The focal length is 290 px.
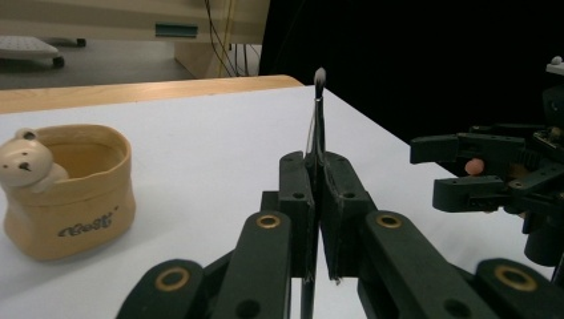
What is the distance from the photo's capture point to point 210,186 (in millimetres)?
320

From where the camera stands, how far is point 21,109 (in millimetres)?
365

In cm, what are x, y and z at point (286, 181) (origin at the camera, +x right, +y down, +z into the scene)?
(0.1, 0.7, 8.9)

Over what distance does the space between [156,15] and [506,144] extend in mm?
1499

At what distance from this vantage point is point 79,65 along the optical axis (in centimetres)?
162.5

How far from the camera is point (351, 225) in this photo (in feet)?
0.259

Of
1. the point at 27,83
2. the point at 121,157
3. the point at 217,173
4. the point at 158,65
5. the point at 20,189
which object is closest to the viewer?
the point at 20,189

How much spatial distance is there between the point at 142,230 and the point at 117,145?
0.258 ft

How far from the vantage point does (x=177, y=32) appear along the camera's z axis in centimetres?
144.4

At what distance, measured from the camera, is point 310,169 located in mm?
98

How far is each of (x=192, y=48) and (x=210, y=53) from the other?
237 millimetres

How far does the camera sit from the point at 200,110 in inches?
17.24

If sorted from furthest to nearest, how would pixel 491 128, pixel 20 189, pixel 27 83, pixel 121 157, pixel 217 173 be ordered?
pixel 27 83
pixel 217 173
pixel 491 128
pixel 121 157
pixel 20 189

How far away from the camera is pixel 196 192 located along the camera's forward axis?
308mm

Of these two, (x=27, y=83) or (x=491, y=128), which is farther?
(x=27, y=83)

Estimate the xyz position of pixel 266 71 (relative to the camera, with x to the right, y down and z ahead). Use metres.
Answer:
(-0.084, -0.474, 1.548)

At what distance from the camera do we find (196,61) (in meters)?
1.863

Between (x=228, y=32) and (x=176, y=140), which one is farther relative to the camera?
(x=228, y=32)

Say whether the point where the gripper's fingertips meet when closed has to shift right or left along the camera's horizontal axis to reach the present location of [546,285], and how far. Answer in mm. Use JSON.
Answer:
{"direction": "right", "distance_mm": 39}

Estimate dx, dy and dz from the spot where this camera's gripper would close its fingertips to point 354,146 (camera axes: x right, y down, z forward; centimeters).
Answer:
(11.0, -2.8, 36.6)

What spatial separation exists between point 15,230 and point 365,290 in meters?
0.241

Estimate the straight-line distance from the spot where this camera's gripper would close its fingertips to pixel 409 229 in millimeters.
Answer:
51

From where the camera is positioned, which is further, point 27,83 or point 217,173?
point 27,83

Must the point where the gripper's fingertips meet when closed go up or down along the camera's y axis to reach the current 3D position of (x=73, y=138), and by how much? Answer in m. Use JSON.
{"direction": "up", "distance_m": 0.024}

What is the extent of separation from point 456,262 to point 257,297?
0.356m

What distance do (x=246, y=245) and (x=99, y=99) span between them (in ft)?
1.529

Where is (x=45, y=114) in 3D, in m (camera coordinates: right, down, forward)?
(-0.280, -0.053, 0.338)
